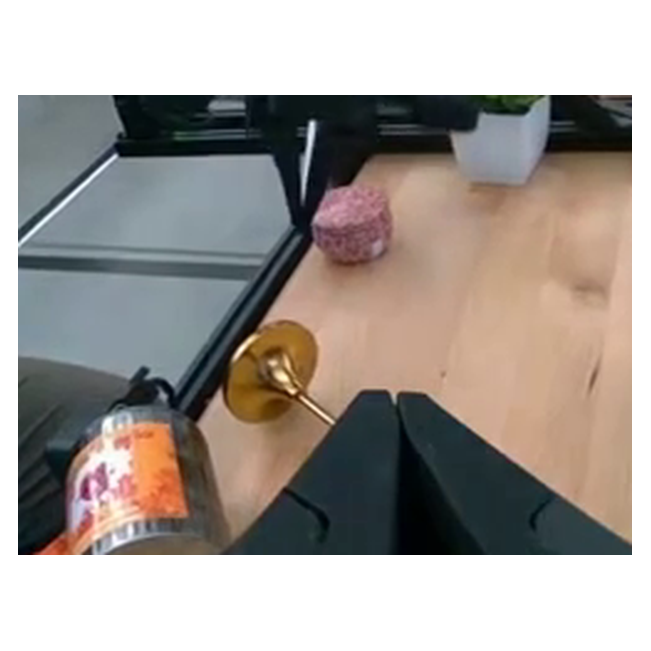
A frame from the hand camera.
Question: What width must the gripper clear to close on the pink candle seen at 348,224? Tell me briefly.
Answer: Roughly 60 millimeters.

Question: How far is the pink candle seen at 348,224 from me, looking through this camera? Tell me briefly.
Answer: Looks like 600 millimeters.

